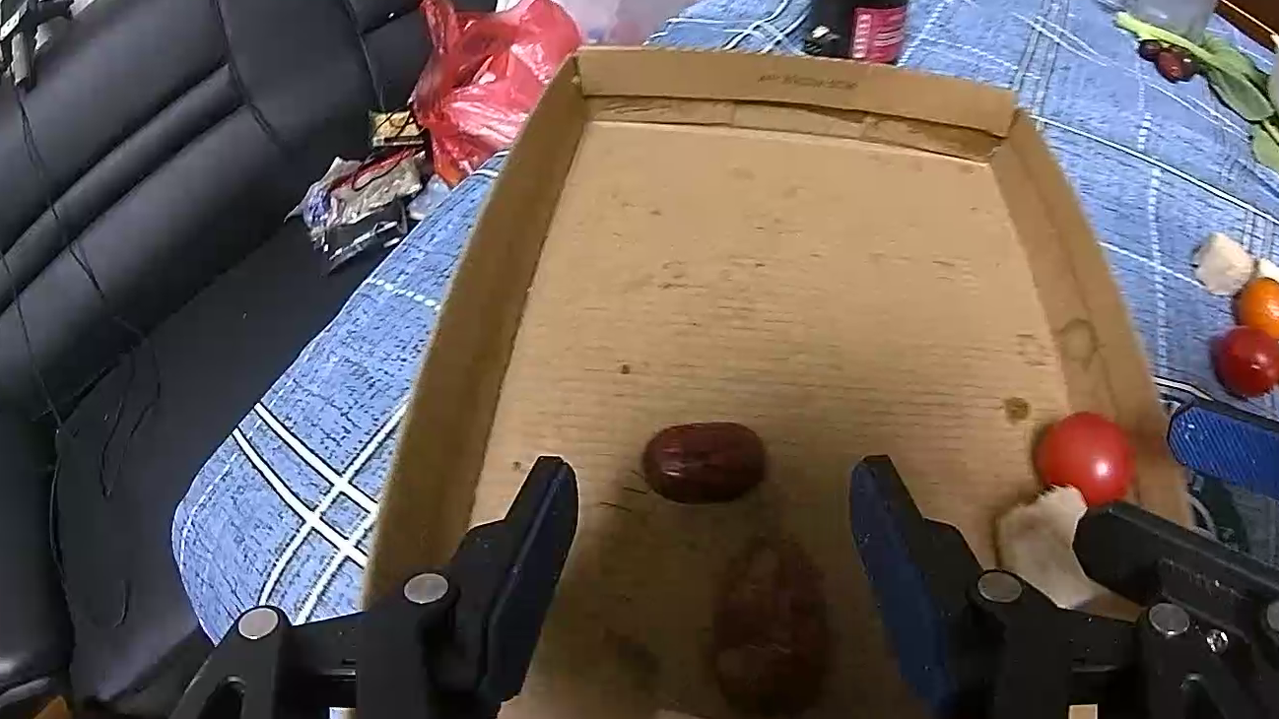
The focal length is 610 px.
Q: Where along the depth axis is the shallow brown cardboard tray, counting from the camera? A rough figure will do.
A: I'd estimate 9in.
Q: Let me know whether the wrinkled dark-red date @ [695, 459] exceeds 0.37in in width. (Y/N)
A: Y
Q: Checking: how far is the red plastic bag from my camera right now? A rough figure will do.
A: 25in or so.
